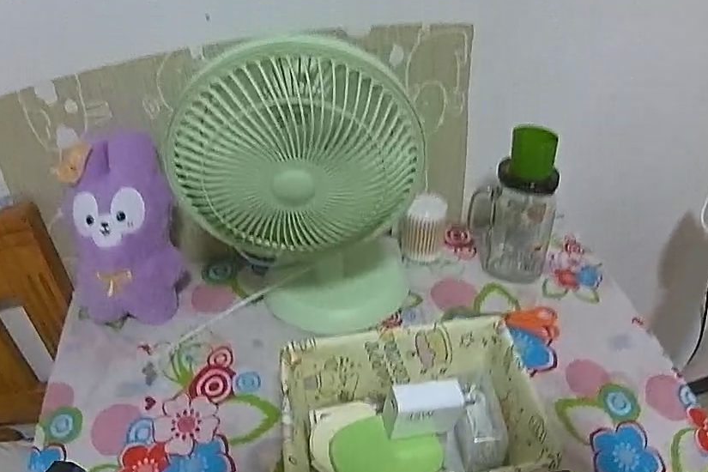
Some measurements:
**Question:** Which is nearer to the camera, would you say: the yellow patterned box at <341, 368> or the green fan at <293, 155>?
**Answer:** the green fan

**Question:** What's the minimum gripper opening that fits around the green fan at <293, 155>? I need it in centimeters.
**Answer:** 21.1 centimeters

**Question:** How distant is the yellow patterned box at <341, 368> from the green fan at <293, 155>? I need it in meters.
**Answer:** 0.185 meters

